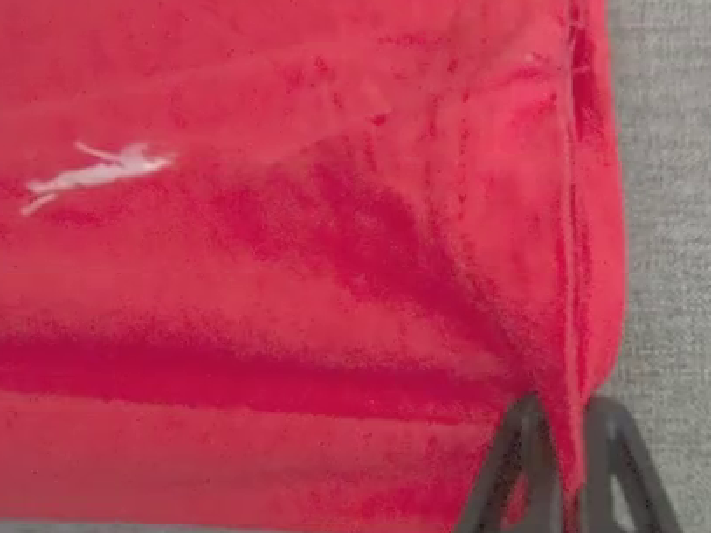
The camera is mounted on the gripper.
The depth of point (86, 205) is 160 mm.
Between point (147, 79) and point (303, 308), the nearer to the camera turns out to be point (303, 308).
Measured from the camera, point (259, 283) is 144 mm away.
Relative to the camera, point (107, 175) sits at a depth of 159 mm.
